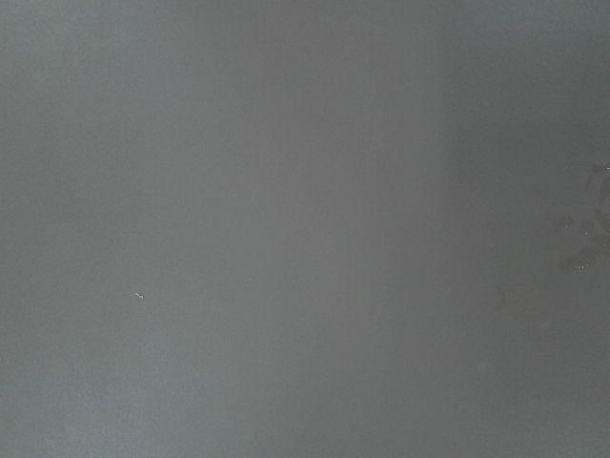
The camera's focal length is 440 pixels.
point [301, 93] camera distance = 0.37 meters
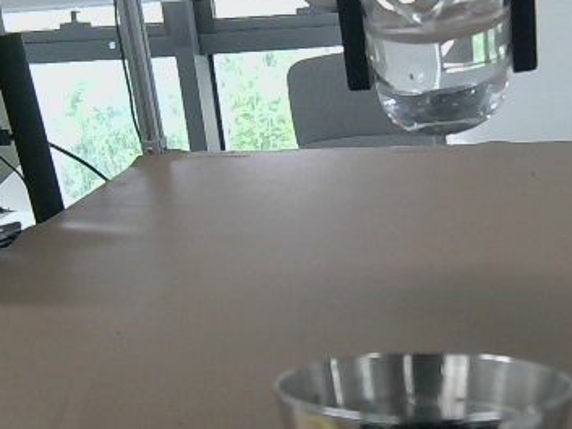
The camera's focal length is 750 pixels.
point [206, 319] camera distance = 0.68 meters
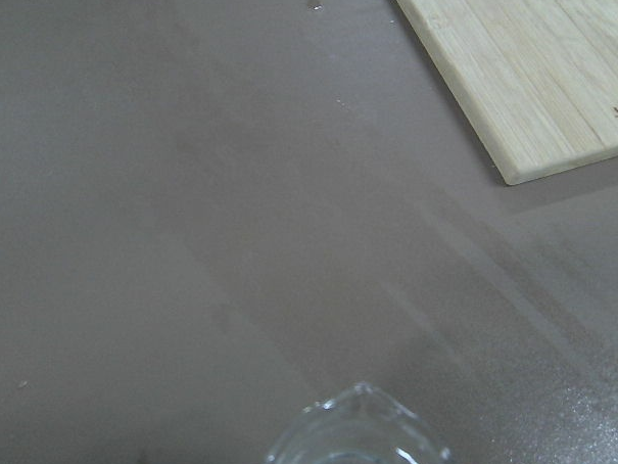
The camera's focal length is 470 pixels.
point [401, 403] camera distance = 0.25 meters
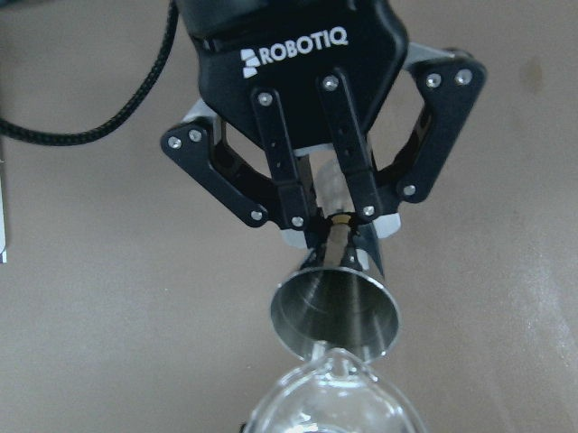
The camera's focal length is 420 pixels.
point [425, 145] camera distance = 0.16 meters
